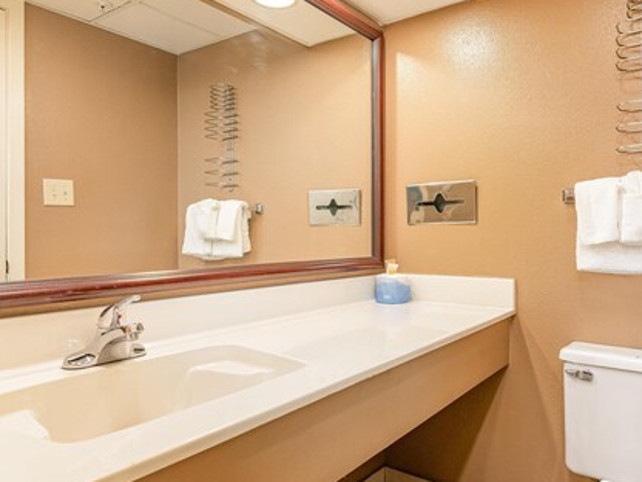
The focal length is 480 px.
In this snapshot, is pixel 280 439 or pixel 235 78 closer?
pixel 280 439

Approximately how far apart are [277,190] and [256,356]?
76cm

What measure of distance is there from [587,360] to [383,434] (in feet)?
2.35

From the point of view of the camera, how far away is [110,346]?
1093 millimetres

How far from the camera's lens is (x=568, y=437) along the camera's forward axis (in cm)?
139

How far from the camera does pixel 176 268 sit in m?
1.38

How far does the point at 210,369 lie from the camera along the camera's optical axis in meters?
1.19

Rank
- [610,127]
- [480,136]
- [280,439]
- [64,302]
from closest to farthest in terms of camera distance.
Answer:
1. [280,439]
2. [64,302]
3. [610,127]
4. [480,136]

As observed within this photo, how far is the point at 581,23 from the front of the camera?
1.46m

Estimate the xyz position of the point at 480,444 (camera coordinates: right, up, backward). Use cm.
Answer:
(60, -76, -171)

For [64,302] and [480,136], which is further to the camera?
[480,136]

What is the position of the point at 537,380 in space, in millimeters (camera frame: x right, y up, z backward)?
(754, -485, -1570)

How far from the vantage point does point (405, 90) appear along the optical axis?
75.3 inches

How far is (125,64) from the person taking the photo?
1402 millimetres

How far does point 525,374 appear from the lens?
1599 mm

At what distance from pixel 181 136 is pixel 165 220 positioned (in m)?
0.26

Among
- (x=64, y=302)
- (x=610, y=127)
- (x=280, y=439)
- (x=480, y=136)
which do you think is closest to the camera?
(x=280, y=439)

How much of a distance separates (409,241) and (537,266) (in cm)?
52

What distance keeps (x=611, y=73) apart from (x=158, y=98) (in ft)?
4.52

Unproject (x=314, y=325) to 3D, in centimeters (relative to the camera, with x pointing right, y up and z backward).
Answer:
(-1, -25, -145)

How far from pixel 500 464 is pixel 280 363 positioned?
1.06m

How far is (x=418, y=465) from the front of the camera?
1.90 meters

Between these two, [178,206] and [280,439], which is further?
[178,206]
